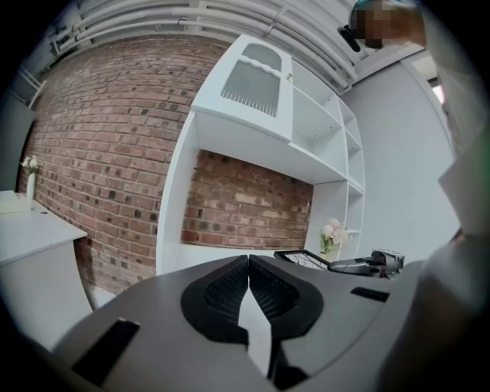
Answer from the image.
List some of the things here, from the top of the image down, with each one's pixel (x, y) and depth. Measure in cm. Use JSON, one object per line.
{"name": "white cabinet", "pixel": [258, 106], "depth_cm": 29.7}
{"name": "black picture frame", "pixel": [279, 255], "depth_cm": 26.0}
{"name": "white flower vase", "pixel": [331, 256], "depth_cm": 46.5}

